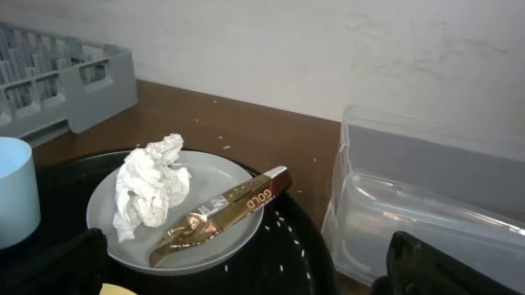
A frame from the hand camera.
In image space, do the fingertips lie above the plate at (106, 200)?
no
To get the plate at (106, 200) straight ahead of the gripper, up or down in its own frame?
down
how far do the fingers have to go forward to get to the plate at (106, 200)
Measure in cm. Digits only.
19.2
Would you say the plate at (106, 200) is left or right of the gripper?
left
